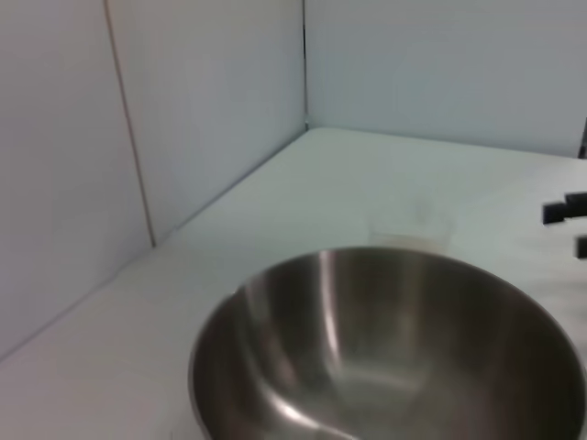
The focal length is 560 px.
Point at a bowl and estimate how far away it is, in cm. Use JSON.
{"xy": [365, 343], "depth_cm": 43.2}
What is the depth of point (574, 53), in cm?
68.8
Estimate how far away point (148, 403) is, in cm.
41.6
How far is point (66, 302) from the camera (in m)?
0.510
